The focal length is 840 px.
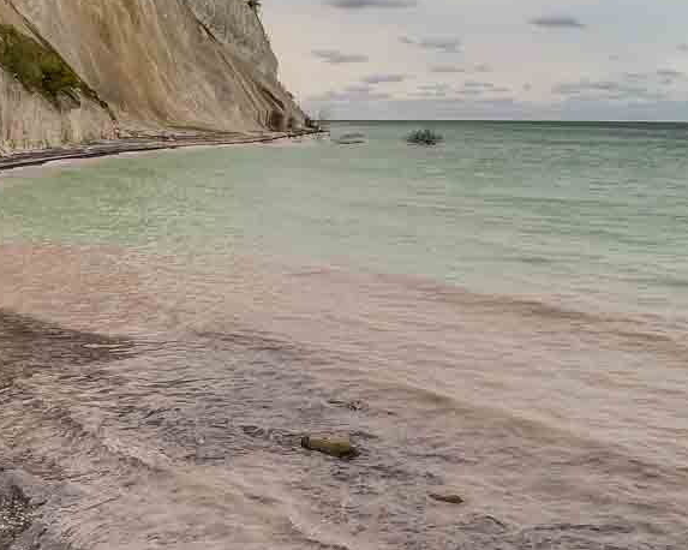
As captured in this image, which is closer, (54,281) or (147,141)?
(54,281)

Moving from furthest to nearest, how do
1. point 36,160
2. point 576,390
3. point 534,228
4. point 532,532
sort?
point 36,160
point 534,228
point 576,390
point 532,532

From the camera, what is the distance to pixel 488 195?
57849mm

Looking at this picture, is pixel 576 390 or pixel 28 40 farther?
pixel 28 40

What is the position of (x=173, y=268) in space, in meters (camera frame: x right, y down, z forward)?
(-5.46, -0.18, 26.28)

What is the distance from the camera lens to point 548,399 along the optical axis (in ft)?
52.5

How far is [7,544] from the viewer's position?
30.2 feet

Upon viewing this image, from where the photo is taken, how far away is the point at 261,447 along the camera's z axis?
12742 mm

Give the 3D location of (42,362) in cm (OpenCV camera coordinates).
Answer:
(-596, 169, 1575)

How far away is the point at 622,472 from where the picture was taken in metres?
12.9

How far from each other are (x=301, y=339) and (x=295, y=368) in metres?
2.27

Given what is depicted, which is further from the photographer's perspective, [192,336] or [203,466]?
[192,336]

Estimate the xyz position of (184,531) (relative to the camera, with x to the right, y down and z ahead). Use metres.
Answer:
(-1.99, 3.20, 10.00)

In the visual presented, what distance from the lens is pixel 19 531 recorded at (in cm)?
950

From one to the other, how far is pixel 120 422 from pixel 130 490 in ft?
7.91

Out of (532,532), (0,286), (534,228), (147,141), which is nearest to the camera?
(532,532)

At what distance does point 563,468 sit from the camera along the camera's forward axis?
507 inches

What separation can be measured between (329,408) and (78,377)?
15.5 ft

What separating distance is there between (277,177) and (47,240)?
114ft

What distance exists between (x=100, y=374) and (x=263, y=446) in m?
4.32

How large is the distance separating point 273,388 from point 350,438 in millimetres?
2605

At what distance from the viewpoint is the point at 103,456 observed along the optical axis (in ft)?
38.5

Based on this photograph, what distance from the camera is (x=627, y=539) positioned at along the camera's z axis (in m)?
10.9
